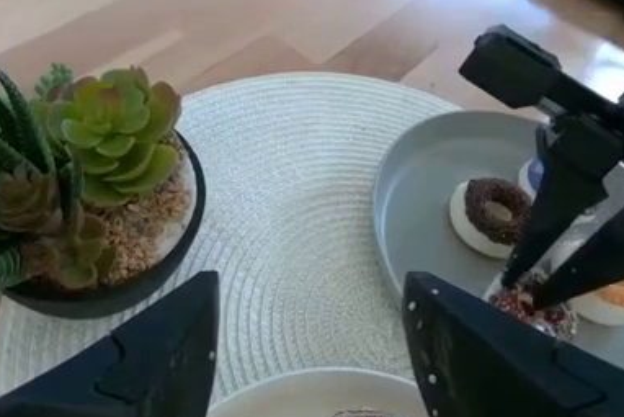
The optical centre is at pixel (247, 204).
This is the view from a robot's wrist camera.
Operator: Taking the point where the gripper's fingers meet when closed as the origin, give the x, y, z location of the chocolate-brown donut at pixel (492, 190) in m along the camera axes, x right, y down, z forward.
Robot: [0.133, -0.028, 0.199]
